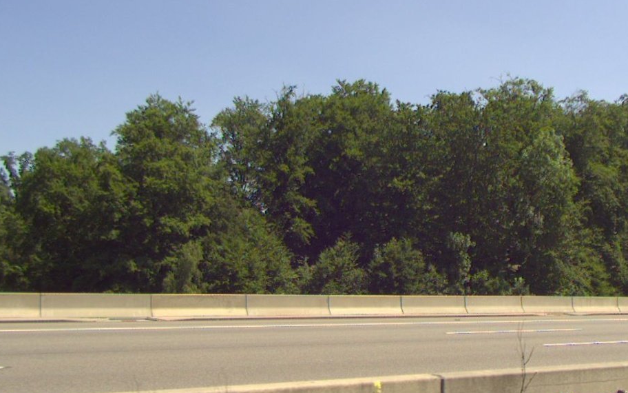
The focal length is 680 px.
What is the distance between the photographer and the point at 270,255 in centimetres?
6080

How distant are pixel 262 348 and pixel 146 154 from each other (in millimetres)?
54170

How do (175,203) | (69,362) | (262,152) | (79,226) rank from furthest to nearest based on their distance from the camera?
1. (262,152)
2. (79,226)
3. (175,203)
4. (69,362)

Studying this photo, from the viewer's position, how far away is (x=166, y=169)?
59513 mm

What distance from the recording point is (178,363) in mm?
10959

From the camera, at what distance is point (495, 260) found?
66.8 metres

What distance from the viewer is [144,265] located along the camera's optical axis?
56387 millimetres

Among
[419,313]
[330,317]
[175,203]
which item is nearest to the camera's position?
[330,317]

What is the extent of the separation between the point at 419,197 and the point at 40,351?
6687cm

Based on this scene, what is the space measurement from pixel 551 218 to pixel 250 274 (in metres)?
31.6

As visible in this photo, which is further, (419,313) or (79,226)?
(79,226)

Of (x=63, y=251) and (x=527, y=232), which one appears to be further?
(x=527, y=232)

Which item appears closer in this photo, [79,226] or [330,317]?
[330,317]

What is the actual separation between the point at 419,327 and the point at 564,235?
52980 mm

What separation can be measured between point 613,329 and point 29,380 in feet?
55.6

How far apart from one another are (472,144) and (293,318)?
51089 millimetres

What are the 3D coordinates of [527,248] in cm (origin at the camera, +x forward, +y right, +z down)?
(6738, 2146, 497)

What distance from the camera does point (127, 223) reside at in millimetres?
57208

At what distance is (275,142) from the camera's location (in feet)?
241

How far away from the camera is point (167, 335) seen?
15.5 metres

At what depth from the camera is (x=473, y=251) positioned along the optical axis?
6723 centimetres

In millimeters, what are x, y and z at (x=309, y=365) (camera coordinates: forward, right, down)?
(10871, -66, 2642)

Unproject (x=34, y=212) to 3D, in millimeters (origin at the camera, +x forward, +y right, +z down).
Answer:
(65208, -26251, 1499)
